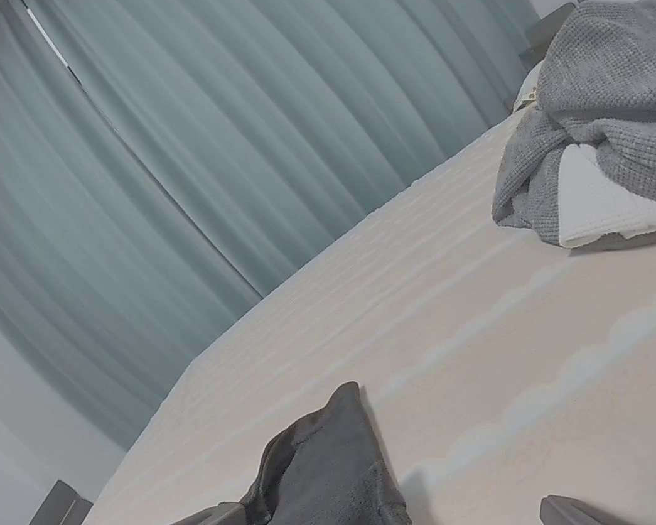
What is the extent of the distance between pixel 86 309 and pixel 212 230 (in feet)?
3.069

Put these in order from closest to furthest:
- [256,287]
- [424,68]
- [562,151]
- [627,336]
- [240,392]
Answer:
[627,336], [562,151], [240,392], [424,68], [256,287]

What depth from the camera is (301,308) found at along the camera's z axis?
572mm

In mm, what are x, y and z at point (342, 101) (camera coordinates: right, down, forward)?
(41, -629, 1255)

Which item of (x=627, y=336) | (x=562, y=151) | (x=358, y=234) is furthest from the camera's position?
(x=358, y=234)

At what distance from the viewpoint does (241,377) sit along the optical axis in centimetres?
47.5

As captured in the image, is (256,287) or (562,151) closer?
(562,151)

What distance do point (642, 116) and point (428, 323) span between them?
185 millimetres

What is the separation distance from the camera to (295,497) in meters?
0.145

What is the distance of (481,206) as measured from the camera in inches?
14.31

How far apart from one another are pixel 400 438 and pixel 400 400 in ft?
0.091

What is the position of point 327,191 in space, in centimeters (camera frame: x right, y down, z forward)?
(-0.5, -28.3, 133.5)

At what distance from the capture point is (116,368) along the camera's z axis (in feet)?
5.658

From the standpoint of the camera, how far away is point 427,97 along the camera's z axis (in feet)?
4.002

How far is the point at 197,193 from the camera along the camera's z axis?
4.577 feet

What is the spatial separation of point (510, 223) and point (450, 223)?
0.126m

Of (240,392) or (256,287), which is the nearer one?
(240,392)

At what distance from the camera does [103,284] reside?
1.571 meters

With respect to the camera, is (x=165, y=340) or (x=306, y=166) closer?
(x=306, y=166)

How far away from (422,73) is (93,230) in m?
1.627

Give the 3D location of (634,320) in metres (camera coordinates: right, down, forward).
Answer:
(0.128, 0.017, 0.099)

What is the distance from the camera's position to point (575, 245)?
0.523ft

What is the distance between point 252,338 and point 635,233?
0.663 metres
